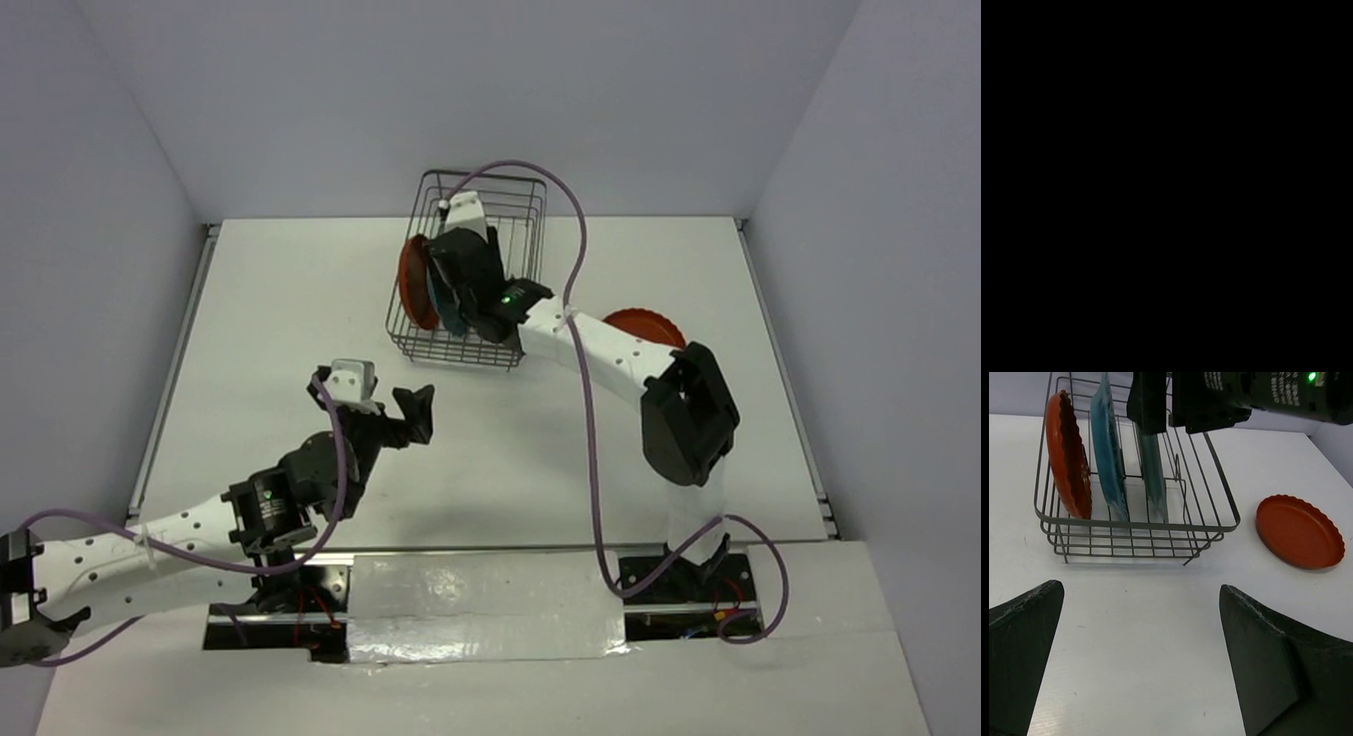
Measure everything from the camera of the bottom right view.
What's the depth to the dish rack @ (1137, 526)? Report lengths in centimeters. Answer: Its depth is about 33.6 centimeters.
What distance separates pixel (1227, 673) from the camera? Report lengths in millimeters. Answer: The camera is 378 millimeters from pixel (1227, 673).
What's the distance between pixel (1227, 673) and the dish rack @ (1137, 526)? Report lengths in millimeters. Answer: Estimated: 216 millimeters.
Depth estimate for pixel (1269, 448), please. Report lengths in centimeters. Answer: That's 74.4 centimeters.
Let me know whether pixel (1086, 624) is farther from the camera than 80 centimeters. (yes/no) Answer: No.
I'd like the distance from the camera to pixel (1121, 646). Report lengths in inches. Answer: 14.1 inches or so.
